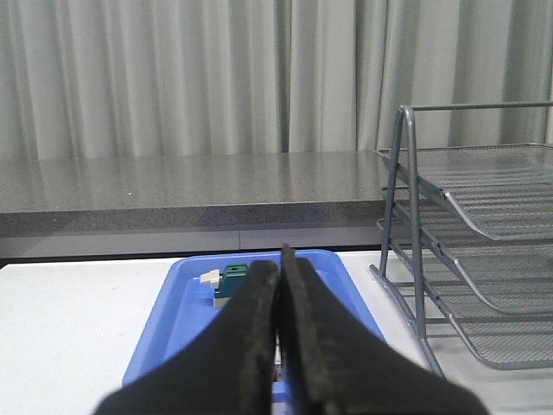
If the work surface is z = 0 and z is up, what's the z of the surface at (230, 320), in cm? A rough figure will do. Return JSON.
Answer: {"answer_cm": 25}
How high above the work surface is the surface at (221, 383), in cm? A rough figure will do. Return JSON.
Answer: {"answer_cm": 25}
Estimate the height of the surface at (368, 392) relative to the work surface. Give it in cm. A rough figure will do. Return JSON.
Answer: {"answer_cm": 25}
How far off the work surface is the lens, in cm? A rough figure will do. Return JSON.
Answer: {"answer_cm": 30}
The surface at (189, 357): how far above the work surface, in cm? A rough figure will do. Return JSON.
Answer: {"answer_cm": 25}
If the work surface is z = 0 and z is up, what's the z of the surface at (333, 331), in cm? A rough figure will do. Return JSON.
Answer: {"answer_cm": 25}
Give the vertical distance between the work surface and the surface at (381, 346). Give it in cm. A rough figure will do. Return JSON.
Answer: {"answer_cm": 25}
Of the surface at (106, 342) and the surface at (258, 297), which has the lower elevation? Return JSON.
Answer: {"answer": "surface at (106, 342)"}
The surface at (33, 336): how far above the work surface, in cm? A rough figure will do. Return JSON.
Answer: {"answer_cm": 0}
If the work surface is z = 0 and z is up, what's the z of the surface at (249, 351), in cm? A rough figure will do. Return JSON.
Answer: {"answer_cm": 25}
